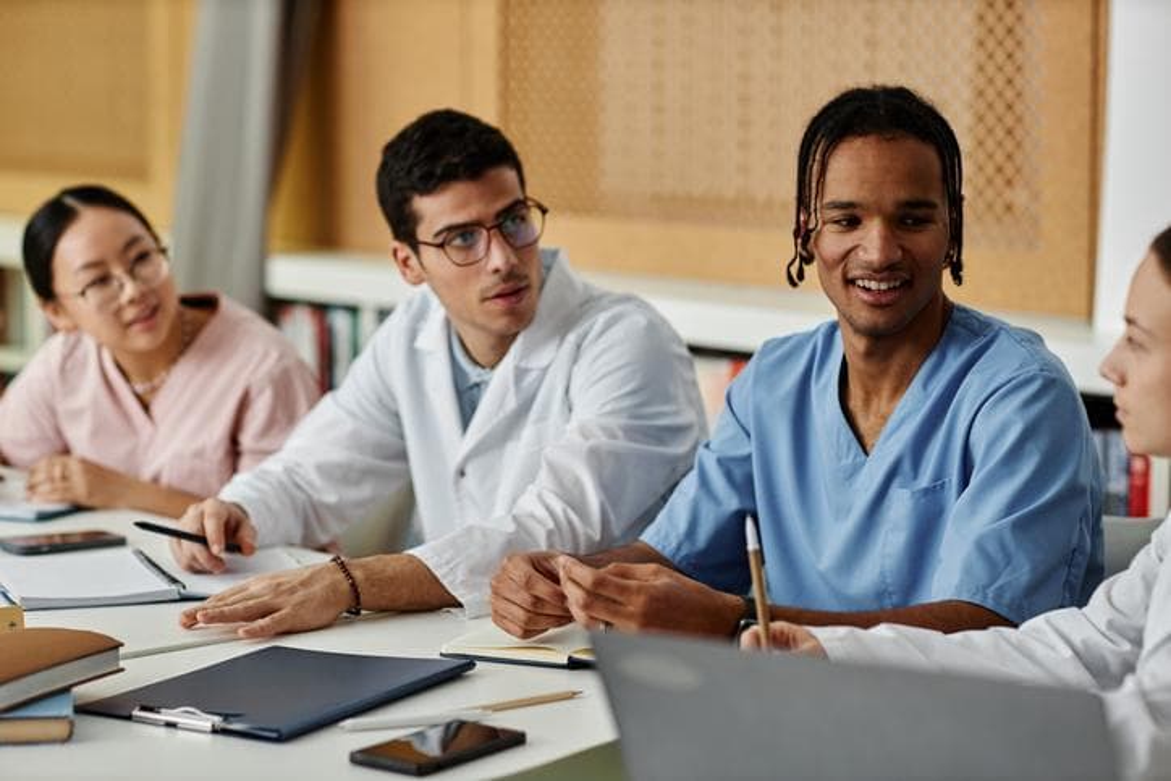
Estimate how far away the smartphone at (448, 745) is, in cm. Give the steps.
Opposite edges: (349, 760), (526, 737)
Real size parallel to the image plane ≈ 16.3 cm
Size in pixels = √((526 − 349)² + (760 − 737)²) = 178 px
Focal length ≈ 1800 px
Depth = focal length × real size ÷ size in pixels = 1800 × 16.3 ÷ 178 = 164.8 cm
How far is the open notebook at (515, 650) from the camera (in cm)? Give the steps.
Opposite edges: (440, 649), (592, 649)
Real size parallel to the image plane ≈ 16.9 cm
Size in pixels = 592 − 440 = 152 px
Depth = focal length × real size ÷ size in pixels = 1800 × 16.9 ÷ 152 = 200.1 cm
